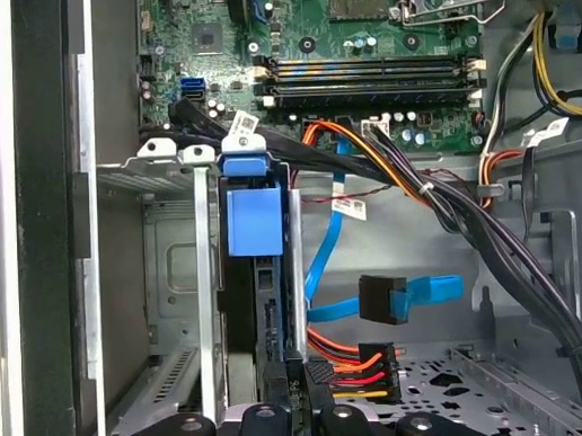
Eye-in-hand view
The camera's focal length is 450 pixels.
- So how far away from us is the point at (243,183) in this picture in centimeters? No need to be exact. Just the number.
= 18
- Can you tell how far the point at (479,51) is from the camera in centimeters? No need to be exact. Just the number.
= 33
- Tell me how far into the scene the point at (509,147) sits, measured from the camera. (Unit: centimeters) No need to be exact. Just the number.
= 34
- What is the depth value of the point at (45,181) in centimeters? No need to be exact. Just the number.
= 15
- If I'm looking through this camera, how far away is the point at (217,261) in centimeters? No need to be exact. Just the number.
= 18
